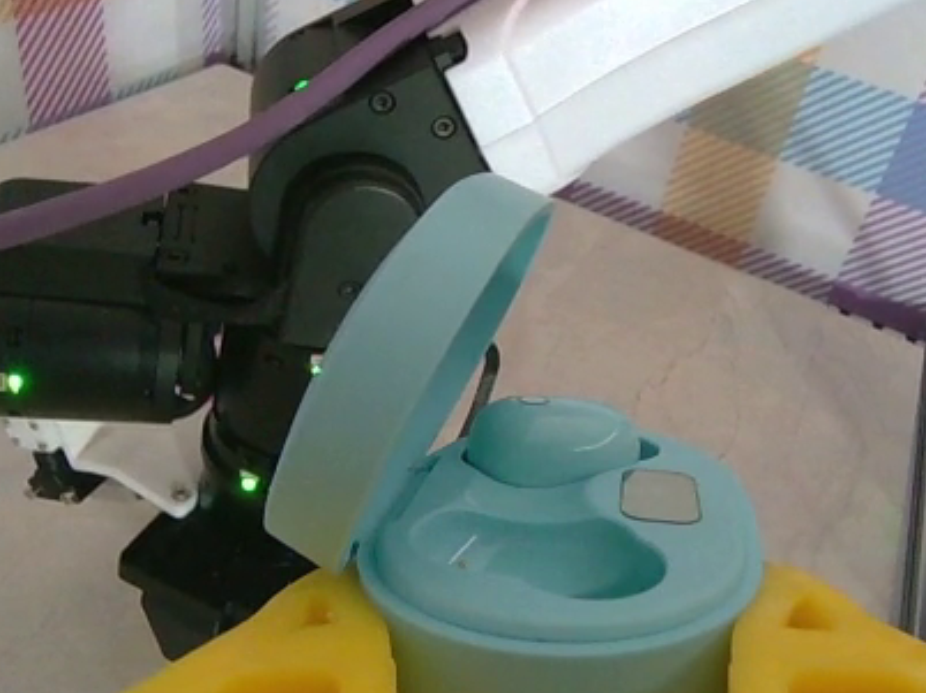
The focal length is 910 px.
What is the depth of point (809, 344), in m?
0.708
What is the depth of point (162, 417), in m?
0.274
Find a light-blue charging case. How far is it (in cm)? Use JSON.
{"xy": [558, 567], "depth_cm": 8.7}
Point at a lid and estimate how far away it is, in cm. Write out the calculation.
Position in the image: (411, 346)
Edges: (295, 548), (503, 179)
Size in pixels = √((503 − 295)² + (548 − 179)²) = 424 px
Real size ≈ 4.2 cm
Depth = focal length × real size ÷ size in pixels = 910 × 4.2 ÷ 424 = 9.0 cm
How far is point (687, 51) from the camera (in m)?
0.246
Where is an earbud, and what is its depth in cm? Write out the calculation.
Position in the image: (528, 440)
Edges: (468, 443), (639, 443)
Size in pixels = 639 − 468 = 171 px
Real size ≈ 1.9 cm
Depth = focal length × real size ÷ size in pixels = 910 × 1.9 ÷ 171 = 10.1 cm
